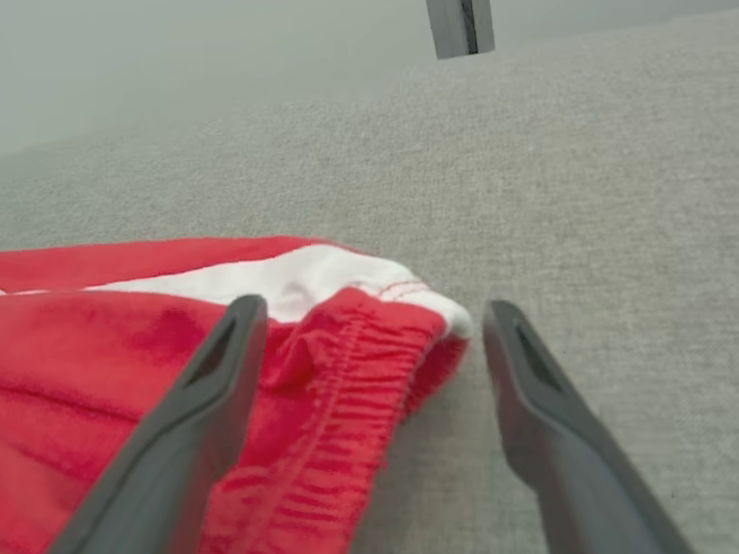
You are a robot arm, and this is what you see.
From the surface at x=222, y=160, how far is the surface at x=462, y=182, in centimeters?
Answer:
13.4 centimeters
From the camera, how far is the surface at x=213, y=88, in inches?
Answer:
26.7 inches
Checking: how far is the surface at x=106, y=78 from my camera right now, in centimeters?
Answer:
69.4 centimeters
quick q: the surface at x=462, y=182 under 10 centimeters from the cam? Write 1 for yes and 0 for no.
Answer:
0
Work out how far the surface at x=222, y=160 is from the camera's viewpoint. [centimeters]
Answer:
28.2 centimeters
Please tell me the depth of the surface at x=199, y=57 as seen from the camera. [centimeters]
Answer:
65.4 centimeters
